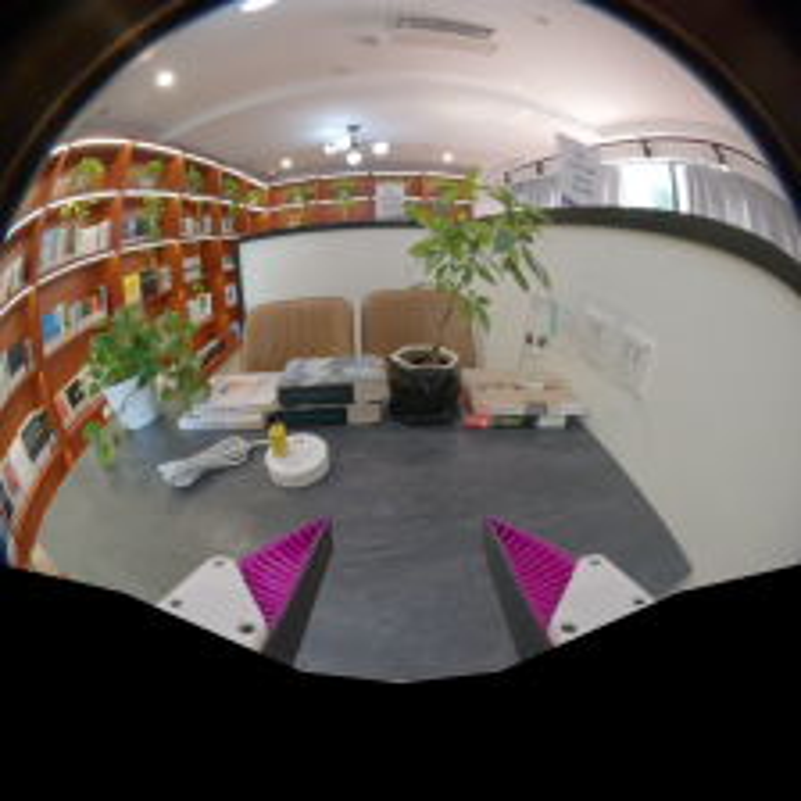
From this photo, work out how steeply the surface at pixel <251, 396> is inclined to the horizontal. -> about 3°
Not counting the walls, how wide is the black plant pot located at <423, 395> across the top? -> about 4.3 inches
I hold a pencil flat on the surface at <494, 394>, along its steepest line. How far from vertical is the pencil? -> about 88°
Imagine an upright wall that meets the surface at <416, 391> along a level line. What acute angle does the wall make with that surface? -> about 1°
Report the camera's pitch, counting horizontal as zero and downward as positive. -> about 29°
